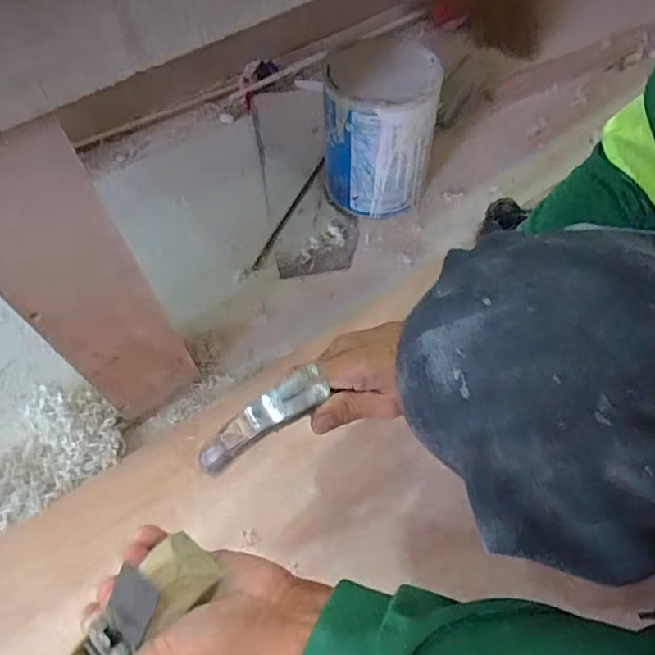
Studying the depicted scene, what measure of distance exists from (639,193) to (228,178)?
0.66m

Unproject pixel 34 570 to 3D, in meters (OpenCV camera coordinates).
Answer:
(-0.311, 0.259, 0.585)

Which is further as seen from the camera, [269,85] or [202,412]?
[269,85]

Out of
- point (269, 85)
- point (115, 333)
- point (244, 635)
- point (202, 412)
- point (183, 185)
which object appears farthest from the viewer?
point (269, 85)

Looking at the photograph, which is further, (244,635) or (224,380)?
(224,380)

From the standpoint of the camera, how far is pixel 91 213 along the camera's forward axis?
1.365 feet

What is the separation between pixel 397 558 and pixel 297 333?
0.32 m

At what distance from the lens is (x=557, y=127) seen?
0.97 meters

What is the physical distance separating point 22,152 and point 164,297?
18.31 inches

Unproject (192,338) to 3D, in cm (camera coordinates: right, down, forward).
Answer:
(-18.1, 1.6, 73.3)

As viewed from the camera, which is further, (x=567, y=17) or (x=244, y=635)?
(x=567, y=17)

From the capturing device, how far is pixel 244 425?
0.36 meters

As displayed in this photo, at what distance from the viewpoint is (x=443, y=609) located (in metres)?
0.33

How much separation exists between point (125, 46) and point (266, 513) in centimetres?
47.7

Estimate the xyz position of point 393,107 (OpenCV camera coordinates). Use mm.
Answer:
(86, -286, 699)

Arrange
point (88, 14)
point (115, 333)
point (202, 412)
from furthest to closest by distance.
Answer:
point (202, 412) → point (115, 333) → point (88, 14)

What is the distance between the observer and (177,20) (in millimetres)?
317

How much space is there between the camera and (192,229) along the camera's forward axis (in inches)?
34.69

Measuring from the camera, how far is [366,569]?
573 mm

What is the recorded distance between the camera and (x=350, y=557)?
1.908 ft

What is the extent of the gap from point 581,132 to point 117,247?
2.811 ft

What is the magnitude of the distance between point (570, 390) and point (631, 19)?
156.9 cm

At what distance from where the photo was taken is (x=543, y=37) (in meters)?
1.29
